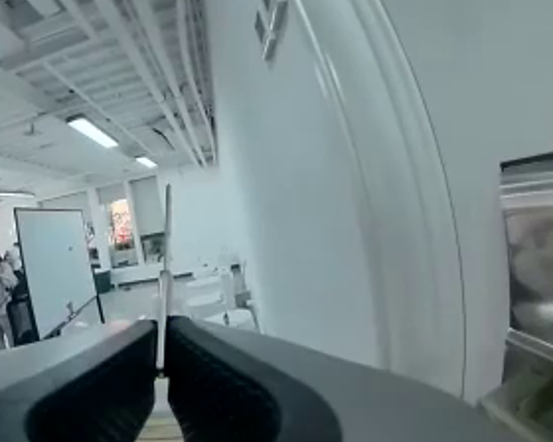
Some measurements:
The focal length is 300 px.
In terms of distance to the camera, which is greater: the spot at [198, 312] or the spot at [401, 105]? Reply in plain English.
The farther one is the spot at [198, 312].
In terms of distance to the camera, which is greater: the spot at [54, 14] or the spot at [60, 267]? Reply in plain English.
The farther one is the spot at [60, 267].
In terms of distance to the camera, which is greater: the spot at [257, 26] or the spot at [415, 109]? Reply in plain English.
The farther one is the spot at [257, 26].
